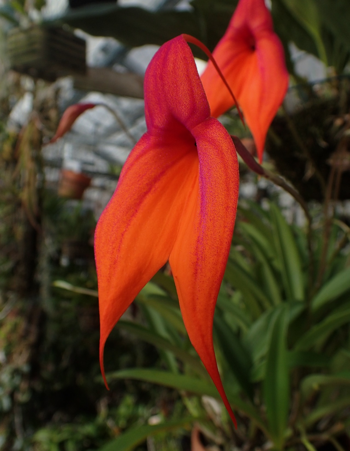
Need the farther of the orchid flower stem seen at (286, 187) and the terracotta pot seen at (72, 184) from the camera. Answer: The terracotta pot
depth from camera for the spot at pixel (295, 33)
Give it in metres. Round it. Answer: 0.48m
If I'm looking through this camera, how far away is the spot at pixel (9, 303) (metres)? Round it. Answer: 0.70m
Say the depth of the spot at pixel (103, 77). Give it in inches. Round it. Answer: 19in
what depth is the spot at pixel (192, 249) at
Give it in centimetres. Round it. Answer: 12cm
